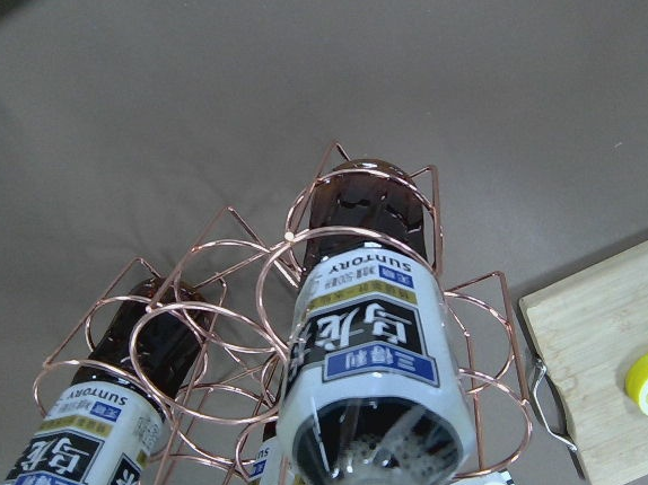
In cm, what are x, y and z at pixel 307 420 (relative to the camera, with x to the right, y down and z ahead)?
(-0.5, 5.2, 15.3)

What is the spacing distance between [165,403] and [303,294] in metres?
0.148

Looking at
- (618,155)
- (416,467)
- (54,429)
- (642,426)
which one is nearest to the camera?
(416,467)

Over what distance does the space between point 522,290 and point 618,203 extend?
100mm

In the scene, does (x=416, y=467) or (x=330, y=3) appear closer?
(x=416, y=467)

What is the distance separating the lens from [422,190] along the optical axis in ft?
1.280

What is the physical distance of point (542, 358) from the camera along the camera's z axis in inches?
17.28

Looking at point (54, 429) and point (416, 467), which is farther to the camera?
point (54, 429)

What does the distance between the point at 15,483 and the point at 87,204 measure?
18.9 centimetres

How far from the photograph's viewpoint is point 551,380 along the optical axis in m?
0.455

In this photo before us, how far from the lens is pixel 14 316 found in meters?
0.407

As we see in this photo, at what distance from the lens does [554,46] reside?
14.01 inches

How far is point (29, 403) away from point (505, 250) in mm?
409

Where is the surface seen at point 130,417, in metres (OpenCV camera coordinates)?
(-0.107, 0.097, 0.291)

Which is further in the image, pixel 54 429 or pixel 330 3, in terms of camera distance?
pixel 330 3

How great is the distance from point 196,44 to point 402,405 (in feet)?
0.922

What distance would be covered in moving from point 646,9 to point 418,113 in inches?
6.67

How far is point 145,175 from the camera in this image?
14.63 inches

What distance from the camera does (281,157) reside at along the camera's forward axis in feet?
1.224

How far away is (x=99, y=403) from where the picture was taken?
28.8 centimetres

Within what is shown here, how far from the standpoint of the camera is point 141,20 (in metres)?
0.333

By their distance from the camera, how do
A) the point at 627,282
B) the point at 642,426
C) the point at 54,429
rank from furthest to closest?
the point at 642,426 → the point at 627,282 → the point at 54,429

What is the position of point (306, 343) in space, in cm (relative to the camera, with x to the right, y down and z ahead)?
(-0.6, 3.4, 17.6)
